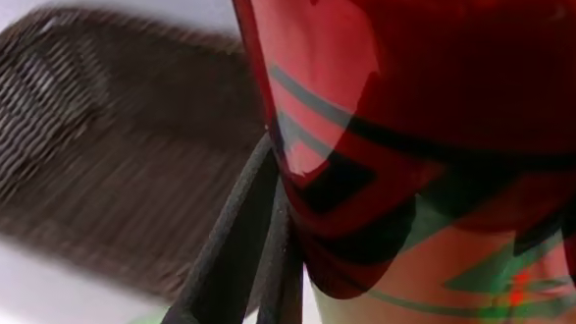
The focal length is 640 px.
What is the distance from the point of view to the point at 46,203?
536mm

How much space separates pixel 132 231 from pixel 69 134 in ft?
0.425

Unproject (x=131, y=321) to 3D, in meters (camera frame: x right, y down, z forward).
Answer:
(-0.102, 0.108, 0.454)

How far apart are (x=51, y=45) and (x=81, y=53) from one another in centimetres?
2.4

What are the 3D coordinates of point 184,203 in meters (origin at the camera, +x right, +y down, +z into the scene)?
(-0.076, 0.032, 0.510)

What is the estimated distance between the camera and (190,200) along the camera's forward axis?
1.675ft

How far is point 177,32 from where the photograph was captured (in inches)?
20.03

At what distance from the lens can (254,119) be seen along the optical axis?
1.665 ft

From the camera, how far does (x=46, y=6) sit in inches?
22.78

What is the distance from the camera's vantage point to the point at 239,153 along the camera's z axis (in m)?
0.536

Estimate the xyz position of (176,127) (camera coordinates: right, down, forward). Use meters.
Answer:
(-0.092, -0.030, 0.567)

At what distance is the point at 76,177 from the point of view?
0.552 metres

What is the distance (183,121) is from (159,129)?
32 millimetres

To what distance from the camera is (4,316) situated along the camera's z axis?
0.480 meters

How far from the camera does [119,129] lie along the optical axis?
58.9cm

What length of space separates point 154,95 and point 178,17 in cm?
7.8
